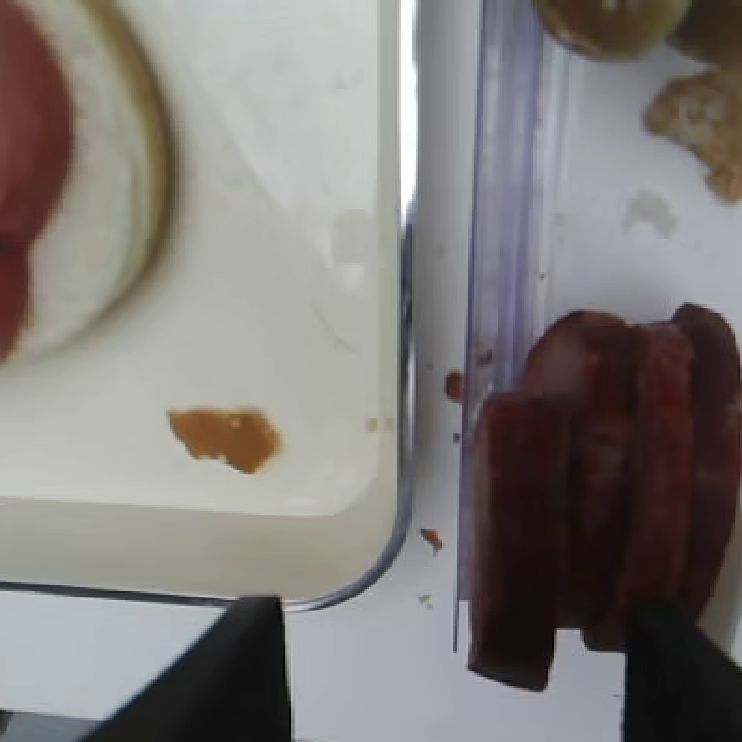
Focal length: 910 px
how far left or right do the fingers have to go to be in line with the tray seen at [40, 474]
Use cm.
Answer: 10.1 left
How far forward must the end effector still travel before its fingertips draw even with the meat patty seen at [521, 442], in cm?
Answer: 2.7
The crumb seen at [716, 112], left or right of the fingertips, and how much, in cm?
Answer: 5.1 right
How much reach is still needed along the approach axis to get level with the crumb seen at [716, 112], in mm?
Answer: 87
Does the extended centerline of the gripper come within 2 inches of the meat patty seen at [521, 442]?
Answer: Yep
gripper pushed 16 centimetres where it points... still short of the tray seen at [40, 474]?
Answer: Nope
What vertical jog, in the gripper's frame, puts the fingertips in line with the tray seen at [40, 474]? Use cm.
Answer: 2.0 down
